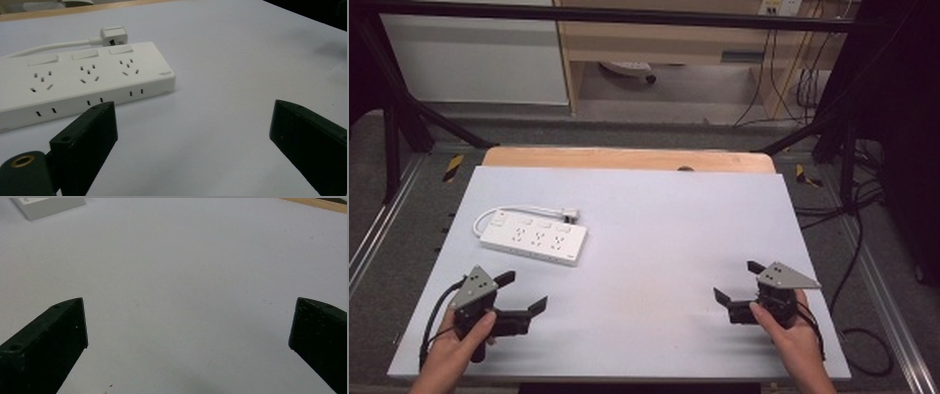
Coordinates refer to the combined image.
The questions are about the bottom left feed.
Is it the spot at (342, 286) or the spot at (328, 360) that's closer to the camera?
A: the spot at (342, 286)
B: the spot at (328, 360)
B: the spot at (328, 360)
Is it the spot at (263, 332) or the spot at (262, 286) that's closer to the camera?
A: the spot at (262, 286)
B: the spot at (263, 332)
B: the spot at (263, 332)
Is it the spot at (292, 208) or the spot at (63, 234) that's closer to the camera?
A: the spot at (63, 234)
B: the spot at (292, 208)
A: the spot at (63, 234)
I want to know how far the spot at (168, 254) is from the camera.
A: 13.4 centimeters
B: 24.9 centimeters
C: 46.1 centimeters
B: 24.9 centimeters
